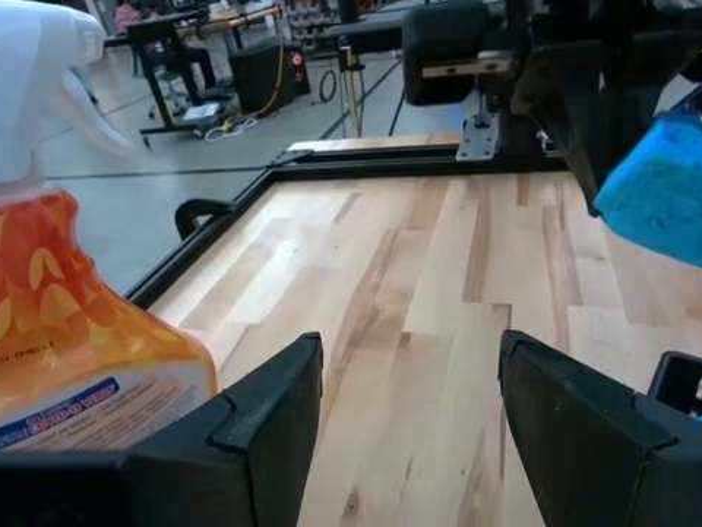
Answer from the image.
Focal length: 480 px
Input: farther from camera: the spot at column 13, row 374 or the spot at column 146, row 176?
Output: the spot at column 146, row 176
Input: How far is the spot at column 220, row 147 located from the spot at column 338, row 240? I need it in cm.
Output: about 377.6 cm
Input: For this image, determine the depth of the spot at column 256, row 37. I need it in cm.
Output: about 515.1 cm
